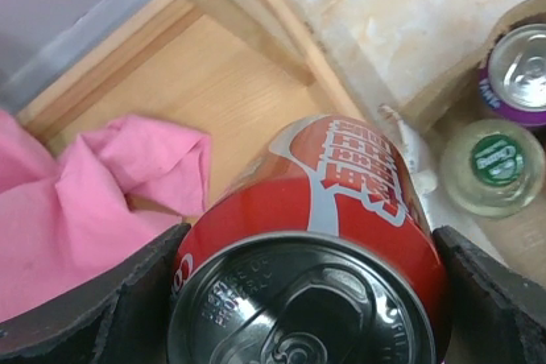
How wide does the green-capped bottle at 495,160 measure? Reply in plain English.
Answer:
Just about 6.2 cm.
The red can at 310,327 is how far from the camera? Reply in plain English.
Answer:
About 10.0 cm from the camera.
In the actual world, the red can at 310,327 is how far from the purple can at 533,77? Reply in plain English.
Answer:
About 26.5 cm, straight-line.
